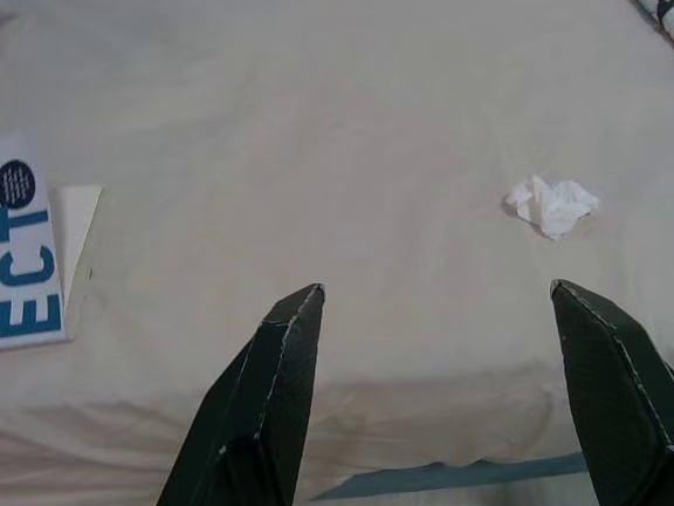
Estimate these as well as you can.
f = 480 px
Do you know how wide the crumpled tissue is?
roughly 57 mm
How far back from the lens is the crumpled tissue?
roughly 377 mm
